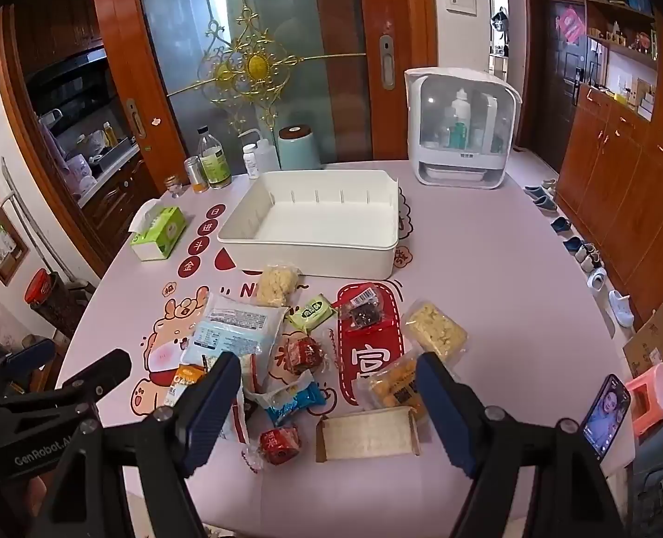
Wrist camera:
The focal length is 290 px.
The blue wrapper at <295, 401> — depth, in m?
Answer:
0.336 m
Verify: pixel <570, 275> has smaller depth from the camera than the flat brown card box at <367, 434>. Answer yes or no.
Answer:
no
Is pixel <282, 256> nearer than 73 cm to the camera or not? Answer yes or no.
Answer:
yes
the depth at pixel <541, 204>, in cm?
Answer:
174.8 cm
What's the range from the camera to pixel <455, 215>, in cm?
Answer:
59.7 cm
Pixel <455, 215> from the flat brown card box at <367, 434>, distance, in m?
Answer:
0.504 m
